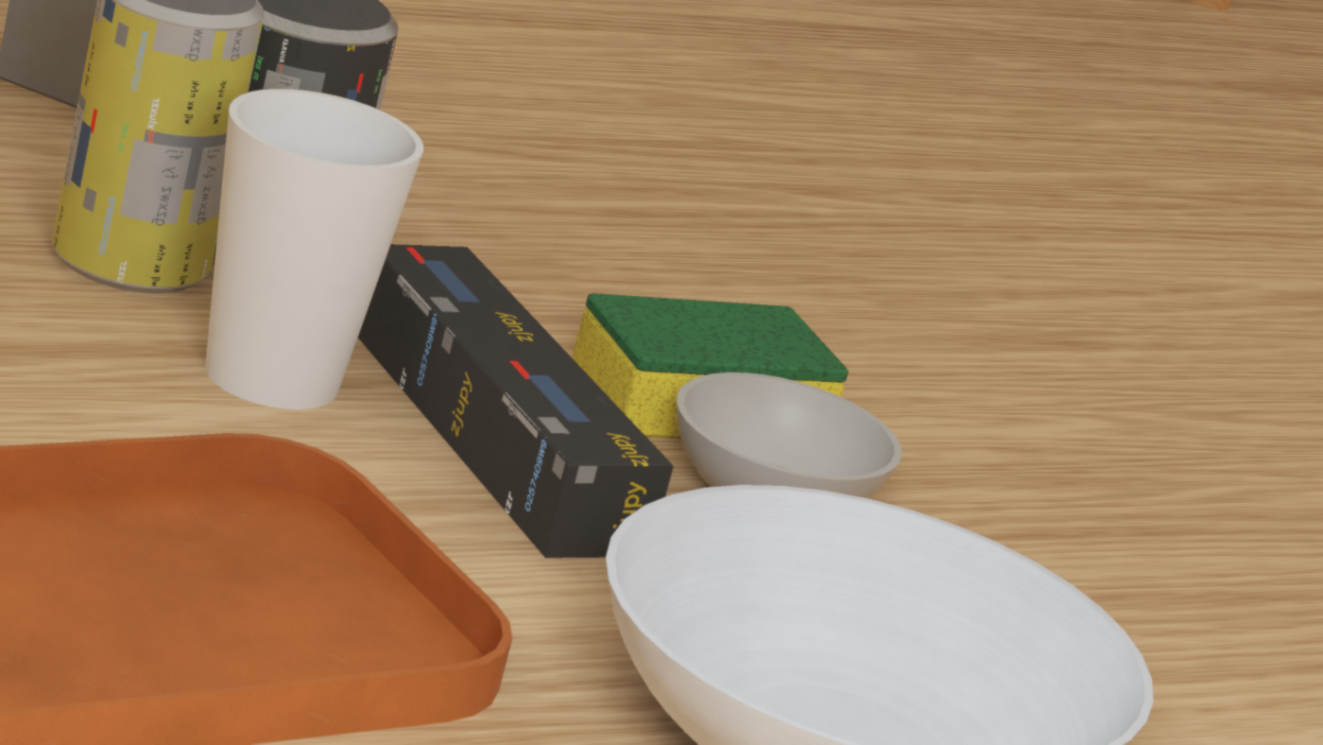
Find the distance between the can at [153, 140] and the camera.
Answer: 147 centimetres.
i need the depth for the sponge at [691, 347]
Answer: 149 centimetres.
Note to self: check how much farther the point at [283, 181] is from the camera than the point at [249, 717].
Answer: 20 centimetres.
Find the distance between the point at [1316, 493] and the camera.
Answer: 161 centimetres.
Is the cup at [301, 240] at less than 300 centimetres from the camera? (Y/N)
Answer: Y.
